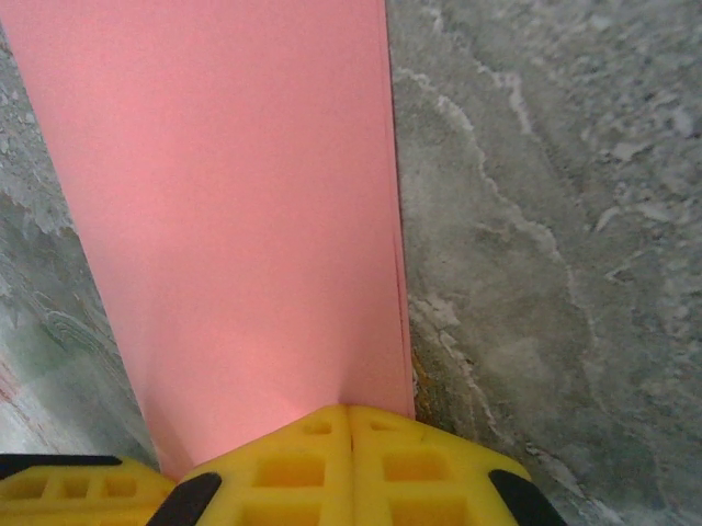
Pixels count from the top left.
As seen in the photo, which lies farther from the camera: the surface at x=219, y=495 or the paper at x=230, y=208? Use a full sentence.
Of the two, the surface at x=219, y=495 and the paper at x=230, y=208, the farther is the paper at x=230, y=208.

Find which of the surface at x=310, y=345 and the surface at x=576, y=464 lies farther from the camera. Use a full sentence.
Between the surface at x=310, y=345 and the surface at x=576, y=464, the object deeper in the scene is the surface at x=310, y=345.

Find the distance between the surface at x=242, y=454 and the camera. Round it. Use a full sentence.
As far as I can tell, the surface at x=242, y=454 is 7 centimetres from the camera.

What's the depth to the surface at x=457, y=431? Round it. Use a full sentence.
Measured from the camera, the surface at x=457, y=431 is 8 centimetres away.

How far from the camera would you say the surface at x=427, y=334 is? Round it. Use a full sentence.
The z-distance from the camera to the surface at x=427, y=334 is 7 centimetres.

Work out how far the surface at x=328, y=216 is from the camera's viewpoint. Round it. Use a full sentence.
Seen from the camera, the surface at x=328, y=216 lies at a depth of 8 centimetres.

